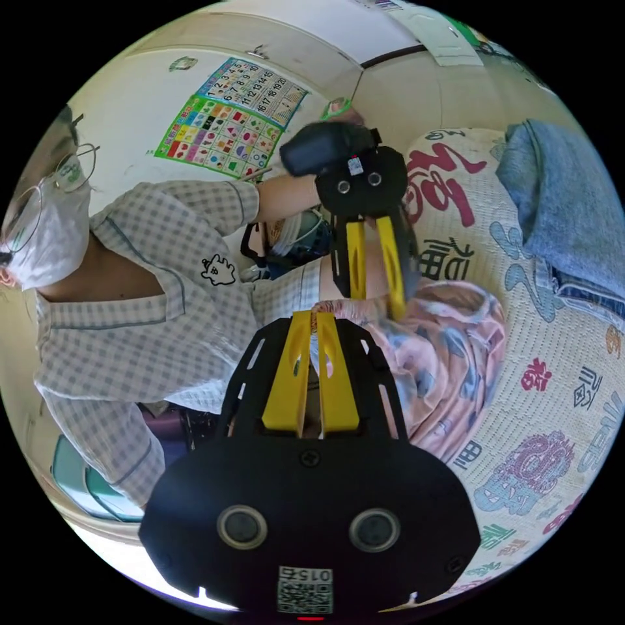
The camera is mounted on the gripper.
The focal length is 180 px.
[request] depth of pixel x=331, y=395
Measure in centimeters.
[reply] 7.0 centimeters
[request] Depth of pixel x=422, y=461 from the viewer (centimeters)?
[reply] 4.1 centimeters
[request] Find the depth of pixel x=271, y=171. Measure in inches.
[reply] 35.7 inches
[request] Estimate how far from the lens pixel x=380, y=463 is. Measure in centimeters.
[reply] 4.2 centimeters
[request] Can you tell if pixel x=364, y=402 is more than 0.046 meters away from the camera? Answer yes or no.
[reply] yes
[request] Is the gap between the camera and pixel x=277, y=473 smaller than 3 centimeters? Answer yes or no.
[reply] no
